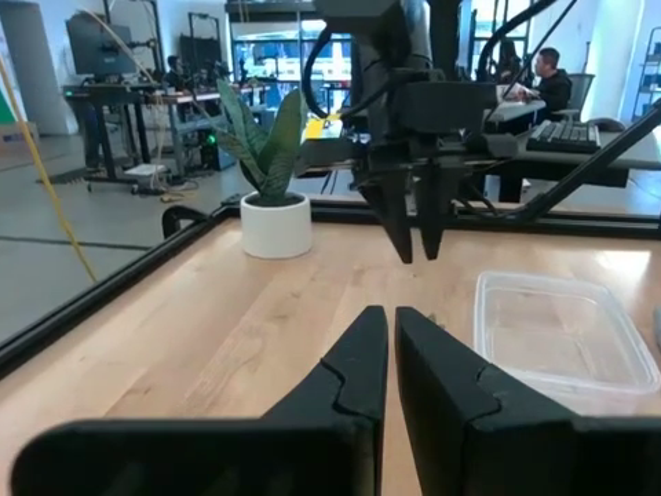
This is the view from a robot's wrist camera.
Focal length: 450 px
From the camera's point of view, which is nearer: the spot at (132, 394) or the spot at (10, 208)?
A: the spot at (132, 394)
B: the spot at (10, 208)
A

Depth estimate for the spot at (15, 273), please.
A: 421 centimeters
B: 147 centimeters
C: 249 centimeters
C

Need depth of the spot at (641, 211) from the camera.
A: 71 centimeters
B: 136 centimeters
C: 260 centimeters
A

